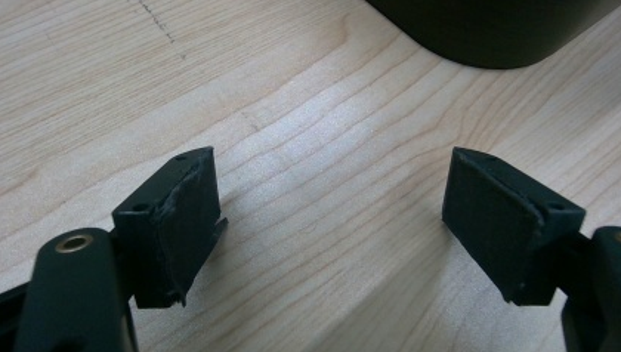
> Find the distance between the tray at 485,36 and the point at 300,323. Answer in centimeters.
11.9 cm
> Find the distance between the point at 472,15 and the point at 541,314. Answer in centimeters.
10.1 cm
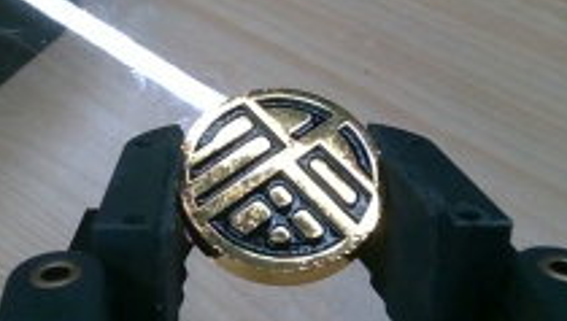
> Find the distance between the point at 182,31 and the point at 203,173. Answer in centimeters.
21.0 cm
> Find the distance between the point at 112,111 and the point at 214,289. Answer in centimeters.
9.4 cm
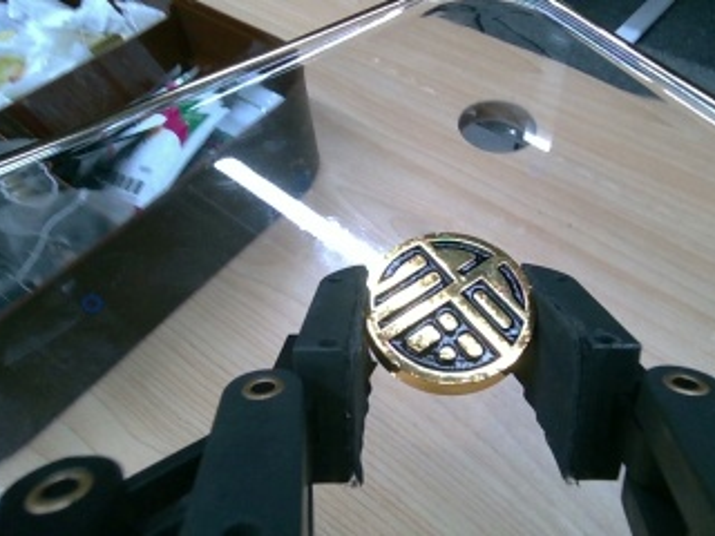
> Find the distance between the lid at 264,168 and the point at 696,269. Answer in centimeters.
22.8 cm
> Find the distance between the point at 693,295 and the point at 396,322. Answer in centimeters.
21.5 cm
